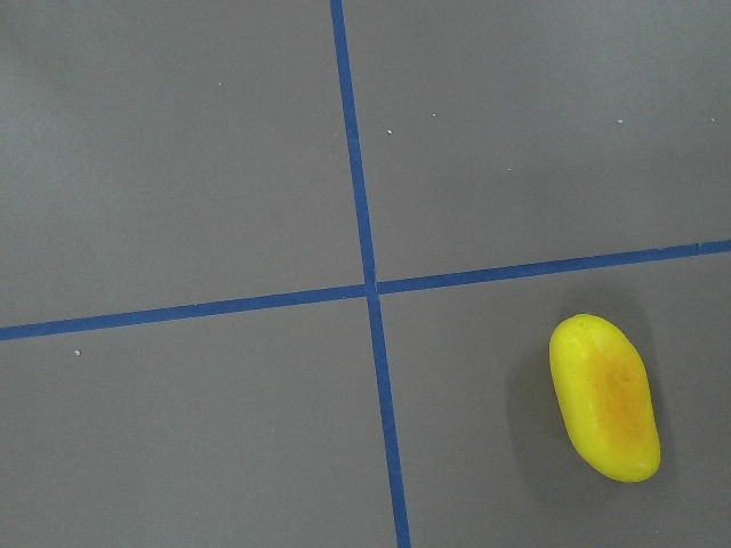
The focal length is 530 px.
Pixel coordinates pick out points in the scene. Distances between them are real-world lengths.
| pixel (x=420, y=429) ↔ pixel (x=649, y=299) distance | 20.6 cm. |
| pixel (x=127, y=86) ↔ pixel (x=687, y=120) distance | 45.5 cm. |
| pixel (x=631, y=345) ↔ pixel (x=603, y=166) distance | 14.7 cm. |
| pixel (x=631, y=345) camera depth | 37.3 cm. |
| camera range to pixel (x=361, y=241) | 41.6 cm. |
| viewer distance to pixel (x=127, y=86) | 42.7 cm. |
